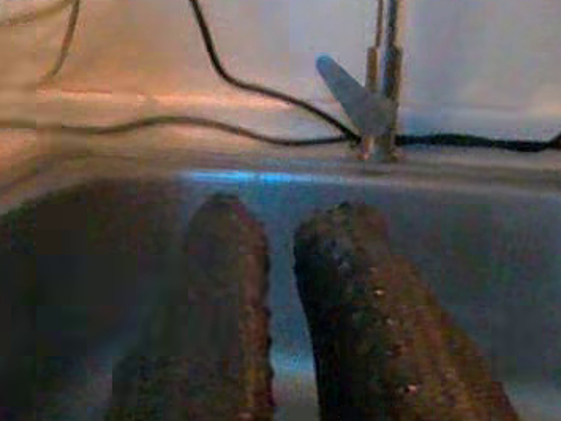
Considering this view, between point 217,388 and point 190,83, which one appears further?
point 190,83

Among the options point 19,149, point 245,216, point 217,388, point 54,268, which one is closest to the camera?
point 217,388

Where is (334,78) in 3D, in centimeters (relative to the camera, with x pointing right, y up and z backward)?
(3.8, 9.5, -45.3)

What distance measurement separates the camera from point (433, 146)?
52.5cm

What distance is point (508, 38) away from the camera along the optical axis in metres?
0.512

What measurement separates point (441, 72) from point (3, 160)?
1.166 feet

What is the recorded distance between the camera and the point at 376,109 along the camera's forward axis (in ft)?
1.495

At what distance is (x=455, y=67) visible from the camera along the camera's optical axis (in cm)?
52.5

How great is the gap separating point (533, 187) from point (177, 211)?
0.254 meters

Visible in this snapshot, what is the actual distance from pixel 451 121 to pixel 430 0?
0.100m

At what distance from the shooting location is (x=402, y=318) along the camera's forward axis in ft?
0.231

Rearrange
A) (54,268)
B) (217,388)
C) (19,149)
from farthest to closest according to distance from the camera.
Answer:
1. (19,149)
2. (54,268)
3. (217,388)

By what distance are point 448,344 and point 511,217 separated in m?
0.412

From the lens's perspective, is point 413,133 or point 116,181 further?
point 413,133

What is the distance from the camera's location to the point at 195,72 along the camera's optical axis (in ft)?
1.775

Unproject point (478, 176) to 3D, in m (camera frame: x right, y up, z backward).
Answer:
(0.143, 0.026, -0.468)

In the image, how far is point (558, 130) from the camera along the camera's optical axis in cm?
52.3

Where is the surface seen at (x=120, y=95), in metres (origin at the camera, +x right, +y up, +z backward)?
(-0.143, 0.103, -0.554)

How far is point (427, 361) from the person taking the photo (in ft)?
0.215

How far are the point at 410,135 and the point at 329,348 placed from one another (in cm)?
47.7

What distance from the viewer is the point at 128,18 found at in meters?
0.527

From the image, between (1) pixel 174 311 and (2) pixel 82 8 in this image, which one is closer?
(1) pixel 174 311

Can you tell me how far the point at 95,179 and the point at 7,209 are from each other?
80 millimetres
